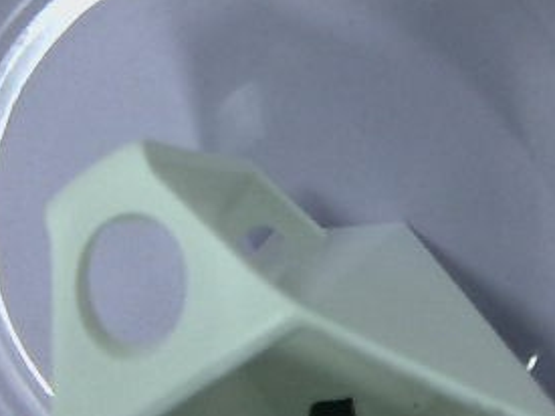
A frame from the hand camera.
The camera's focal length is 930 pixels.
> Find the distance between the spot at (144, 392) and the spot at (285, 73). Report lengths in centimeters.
That's roughly 10.7 cm.
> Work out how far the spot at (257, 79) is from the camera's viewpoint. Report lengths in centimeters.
Roughly 23.0 cm from the viewpoint.
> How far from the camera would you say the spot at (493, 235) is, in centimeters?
I'd say 23.2 cm.
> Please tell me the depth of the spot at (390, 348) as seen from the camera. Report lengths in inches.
About 5.6 in from the camera.
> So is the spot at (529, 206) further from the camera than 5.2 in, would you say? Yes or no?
Yes
